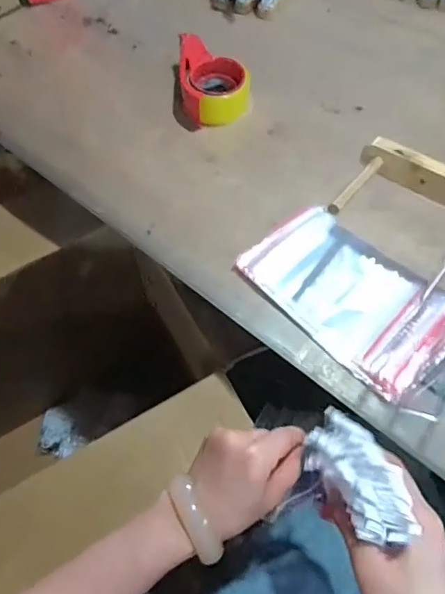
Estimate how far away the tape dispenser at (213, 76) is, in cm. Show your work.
Opposite edges: (197, 36), (198, 127)
True size ≈ 14.0 cm
Size in the image = √((198 - 197)² + (127 - 36)²) = 91 px
Focal length ≈ 460 px
Depth = focal length · true size / size in the image = 460 · 14.0 / 91 = 70.8 cm
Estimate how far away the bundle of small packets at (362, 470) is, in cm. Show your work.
Opposite edges: (323, 413), (419, 536)
True size ≈ 11.8 cm
Size in the image = √((419 - 323)² + (536 - 413)²) = 156 px
Depth = focal length · true size / size in the image = 460 · 11.8 / 156 = 34.8 cm
